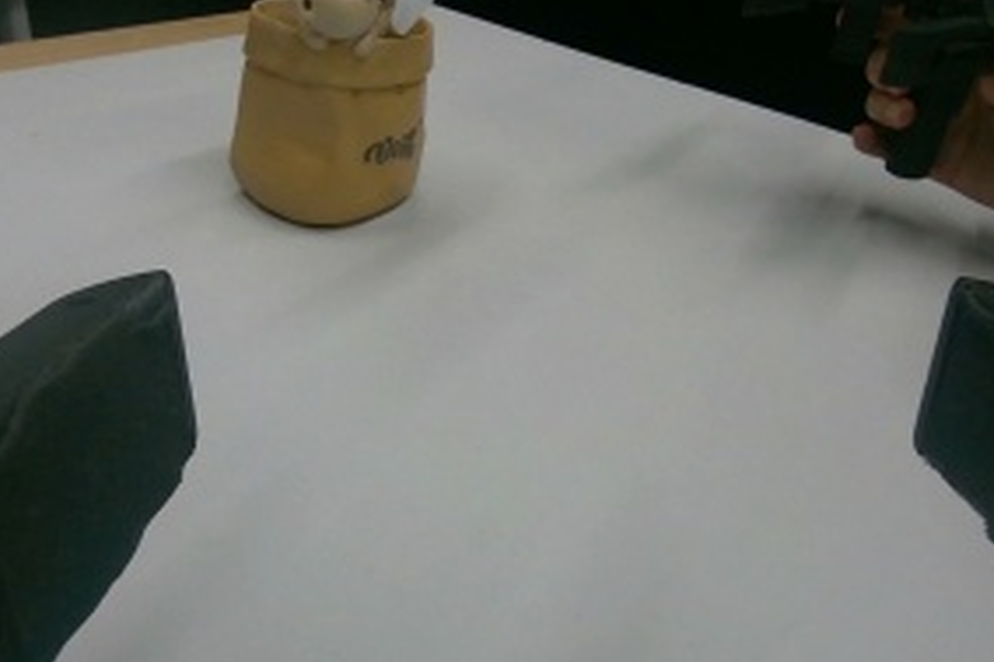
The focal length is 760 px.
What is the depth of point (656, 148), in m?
0.49
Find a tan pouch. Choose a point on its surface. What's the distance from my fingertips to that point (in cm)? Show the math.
Where the fingertips would meet: pixel (568, 346), depth ≈ 11.2 cm
Tan pouch: pixel (327, 131), depth ≈ 30.2 cm
Ahead = object depth - fingertip depth = 30.2 - 11.2 = 19.0 cm
Right of the fingertips ≈ -7.9 cm
Down from the fingertips ≈ -8.2 cm
Distance = √(ahead² + right² + down²) = √(19.0² + (-7.9)² + (-8.2)²) = 22.2 cm
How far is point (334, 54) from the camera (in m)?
0.28
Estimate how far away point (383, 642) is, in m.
0.17
